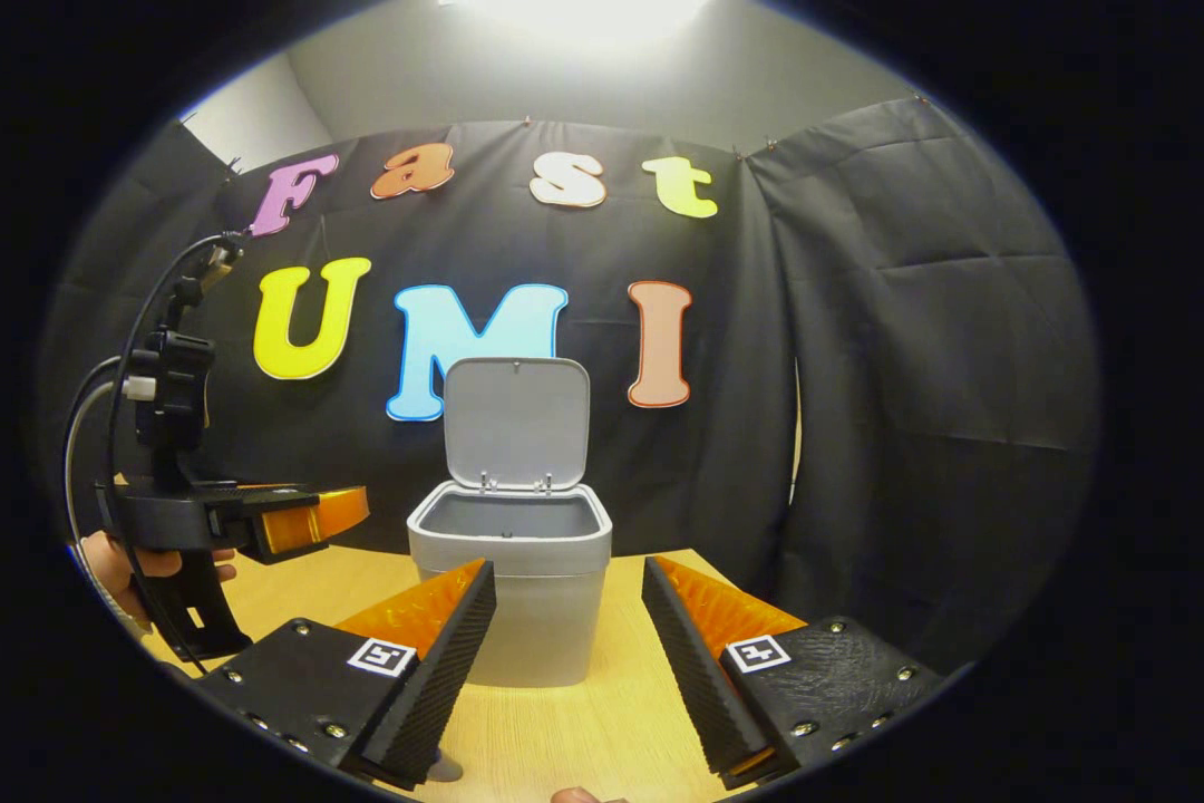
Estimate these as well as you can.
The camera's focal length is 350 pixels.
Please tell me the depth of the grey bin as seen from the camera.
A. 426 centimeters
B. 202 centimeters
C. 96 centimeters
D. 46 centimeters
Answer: D
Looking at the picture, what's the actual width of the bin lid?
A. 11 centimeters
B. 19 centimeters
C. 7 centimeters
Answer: B
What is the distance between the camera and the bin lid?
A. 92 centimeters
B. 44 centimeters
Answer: B
